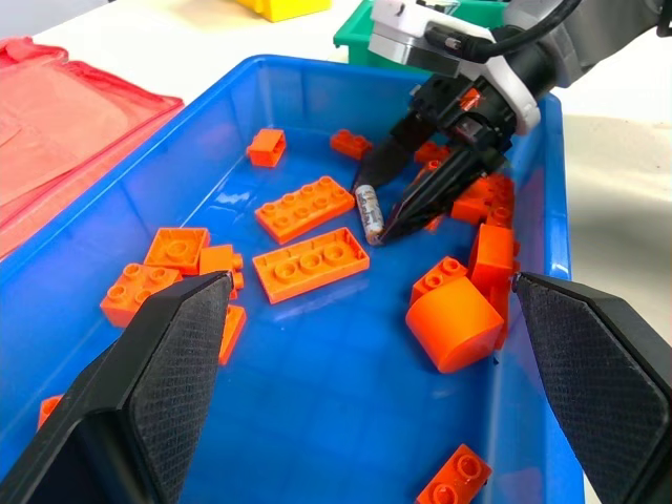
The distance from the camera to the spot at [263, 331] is 22.0 cm.
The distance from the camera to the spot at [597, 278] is 24.7 cm.
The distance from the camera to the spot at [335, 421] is 18.8 cm.
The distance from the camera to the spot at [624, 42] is 21.8 cm.
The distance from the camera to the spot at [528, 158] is 27.9 cm.
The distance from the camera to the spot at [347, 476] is 17.2 cm.
